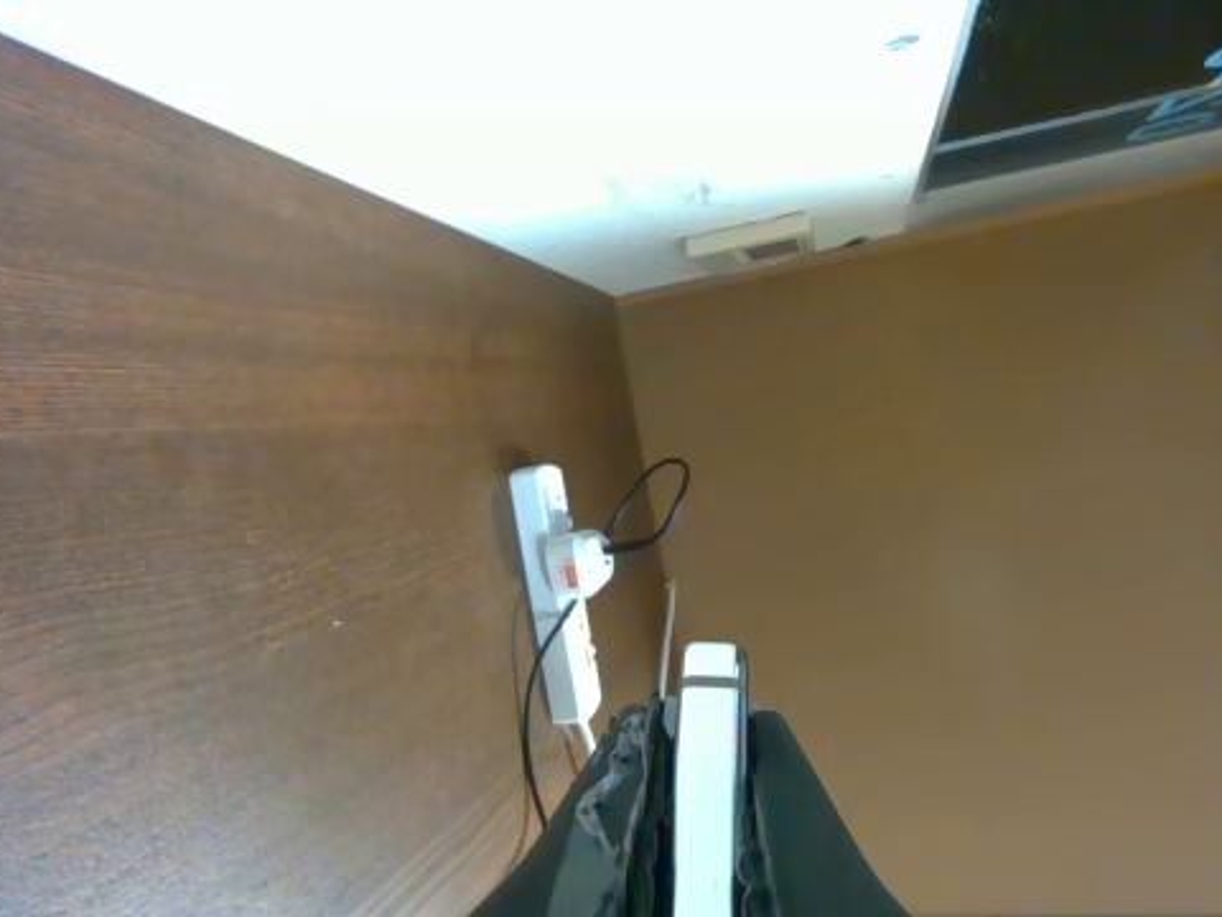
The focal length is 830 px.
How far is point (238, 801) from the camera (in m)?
0.341
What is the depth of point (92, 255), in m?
0.317
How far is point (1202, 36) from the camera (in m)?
0.676
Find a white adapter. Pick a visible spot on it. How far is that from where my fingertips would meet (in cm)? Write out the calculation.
Where the fingertips would meet: at (708, 753), depth: about 9.5 cm
White adapter: at (566, 559), depth: about 62.9 cm
Forward = object depth - fingertip depth = 62.9 - 9.5 = 53.4 cm
Right of the fingertips: about -11.3 cm
Down from the fingertips: about 4.1 cm
Straight-line distance = sqrt(forward^2 + right^2 + down^2) = sqrt(53.4^2 + (-11.3)^2 + 4.1^2) = 54.7 cm
